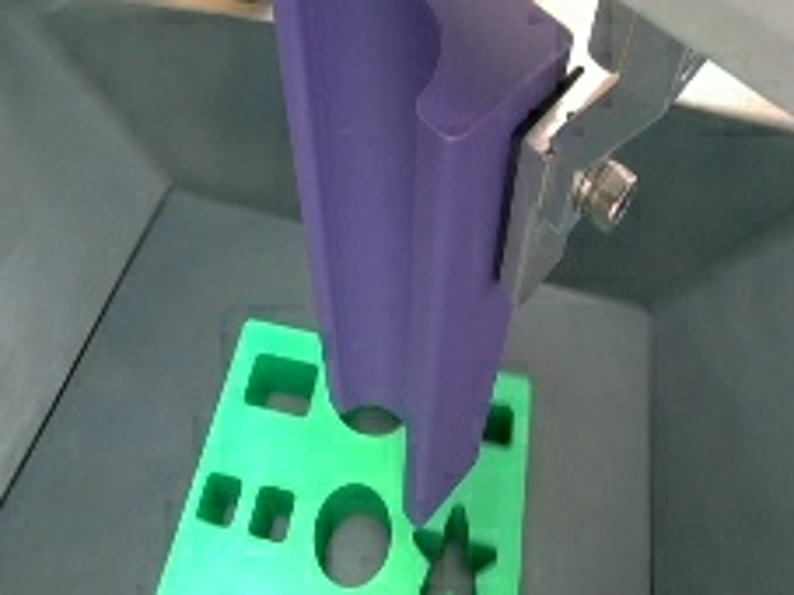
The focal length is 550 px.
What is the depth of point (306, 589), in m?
0.350
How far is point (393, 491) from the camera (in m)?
0.378
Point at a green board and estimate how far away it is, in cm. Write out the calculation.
Pixel: (295, 586)
Opposite edges: (180, 522), (519, 542)
Apparent span = sqrt((519 - 180)^2 + (542 - 522)^2) = 340 px
Physical span ≈ 23.0 cm
Distance = focal length * physical span / apparent span = 550 * 23.0 / 340 = 37.2 cm
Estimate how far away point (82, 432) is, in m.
0.456
